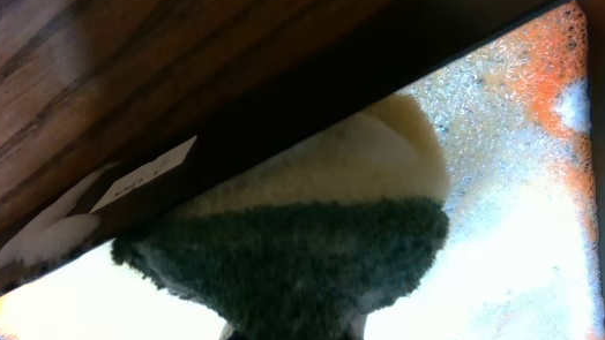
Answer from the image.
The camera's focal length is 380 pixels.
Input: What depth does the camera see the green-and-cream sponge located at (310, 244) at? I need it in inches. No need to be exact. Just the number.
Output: 3
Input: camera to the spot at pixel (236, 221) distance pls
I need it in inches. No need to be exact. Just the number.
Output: 3
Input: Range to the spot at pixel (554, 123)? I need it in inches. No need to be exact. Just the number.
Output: 4
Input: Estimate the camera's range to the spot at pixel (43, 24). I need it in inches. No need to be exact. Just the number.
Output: 3
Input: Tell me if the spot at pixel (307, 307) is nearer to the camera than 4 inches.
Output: Yes.
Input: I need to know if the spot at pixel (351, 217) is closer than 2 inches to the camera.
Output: No.
